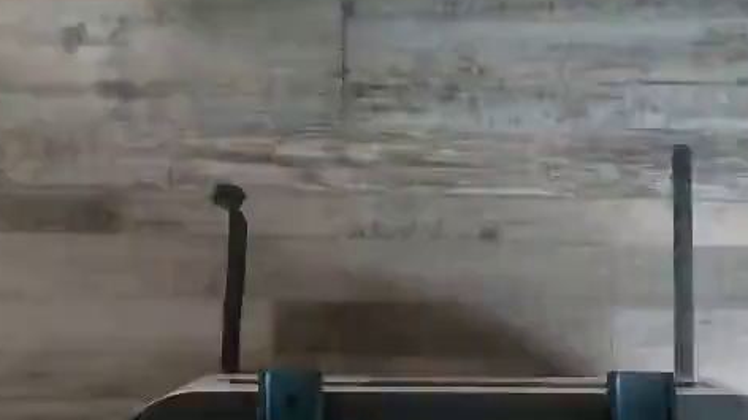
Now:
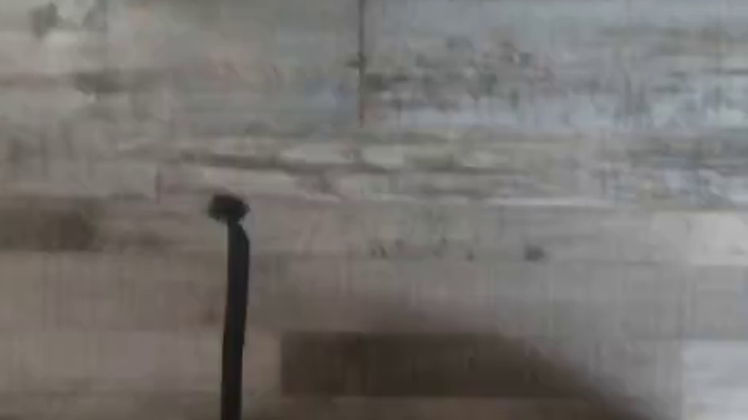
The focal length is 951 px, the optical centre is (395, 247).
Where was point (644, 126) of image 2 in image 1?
[582, 127]
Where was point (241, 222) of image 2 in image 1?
[240, 207]
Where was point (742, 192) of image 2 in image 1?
[665, 182]
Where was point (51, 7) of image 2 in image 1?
[81, 26]
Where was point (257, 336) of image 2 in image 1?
[254, 305]
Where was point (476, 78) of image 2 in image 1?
[440, 87]
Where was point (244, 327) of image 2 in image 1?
[243, 297]
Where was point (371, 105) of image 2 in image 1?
[352, 109]
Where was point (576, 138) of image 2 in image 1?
[524, 137]
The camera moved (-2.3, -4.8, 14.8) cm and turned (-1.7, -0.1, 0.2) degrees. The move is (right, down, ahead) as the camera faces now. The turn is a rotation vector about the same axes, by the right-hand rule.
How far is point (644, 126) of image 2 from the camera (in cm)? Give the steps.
In image 1: (582, 127)
Lens distortion: small
Corrected for the turn = (582, 127) rotated by (1.7, 0.1, -0.2) degrees = (584, 98)
Shift in x = 584 - 644 = -60 px
Pixels from centre = 584 - 395 = 189 px
Depth = (focal length * move right - pixels from centre * move ahead) / shift = (951 * (-2.3) - 189 * 14.8) / (-60) = (-2187.3 - 2797.2) / (-60) = -4984.5 / (-60) = 83.1 cm
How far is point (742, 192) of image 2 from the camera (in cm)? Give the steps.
In image 1: (665, 182)
Lens distortion: small
Corrected for the turn = (665, 182) rotated by (1.7, 0.1, -0.2) degrees = (667, 153)
Shift in x = 667 - 742 = -75 px
Pixels from centre = 667 - 395 = 272 px
Depth = (focal length * move right - pixels from centre * move ahead) / shift = (951 * (-2.3) - 272 * 14.8) / (-75) = (-2187.3 - 4025.6) / (-75) = -6212.9 / (-75) = 82.8 cm
